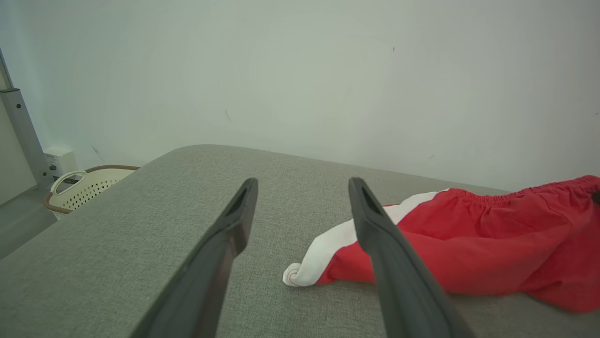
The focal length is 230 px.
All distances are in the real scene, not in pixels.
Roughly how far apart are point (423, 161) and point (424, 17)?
0.341 metres

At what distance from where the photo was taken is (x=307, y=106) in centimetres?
58.2

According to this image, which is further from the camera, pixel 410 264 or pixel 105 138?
pixel 105 138

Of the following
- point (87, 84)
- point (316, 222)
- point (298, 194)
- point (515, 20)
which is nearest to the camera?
point (316, 222)

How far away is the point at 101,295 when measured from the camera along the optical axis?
0.180 metres

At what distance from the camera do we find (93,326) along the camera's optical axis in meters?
0.160

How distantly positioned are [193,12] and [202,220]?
53.2 centimetres

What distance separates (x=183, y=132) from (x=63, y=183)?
0.405 metres

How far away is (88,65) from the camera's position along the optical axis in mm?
599

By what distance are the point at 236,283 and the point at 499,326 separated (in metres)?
0.242

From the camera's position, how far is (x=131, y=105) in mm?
634

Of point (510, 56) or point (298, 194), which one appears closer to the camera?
point (298, 194)

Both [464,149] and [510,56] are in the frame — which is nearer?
[510,56]

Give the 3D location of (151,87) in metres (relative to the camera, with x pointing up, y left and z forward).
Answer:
(0.254, 0.412, 0.606)

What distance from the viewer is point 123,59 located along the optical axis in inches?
22.89

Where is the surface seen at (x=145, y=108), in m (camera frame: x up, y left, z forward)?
(0.204, 0.448, 0.634)

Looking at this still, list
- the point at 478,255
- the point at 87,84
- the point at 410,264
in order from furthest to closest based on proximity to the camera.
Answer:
the point at 87,84 > the point at 478,255 > the point at 410,264

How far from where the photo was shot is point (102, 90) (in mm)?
625

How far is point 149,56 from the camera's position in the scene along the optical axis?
1.876ft

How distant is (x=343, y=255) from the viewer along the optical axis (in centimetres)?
19.3

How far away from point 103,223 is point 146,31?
0.543 m

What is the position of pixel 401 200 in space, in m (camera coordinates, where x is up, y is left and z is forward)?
(-0.034, -0.155, 0.341)

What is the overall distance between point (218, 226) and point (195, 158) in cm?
37.6
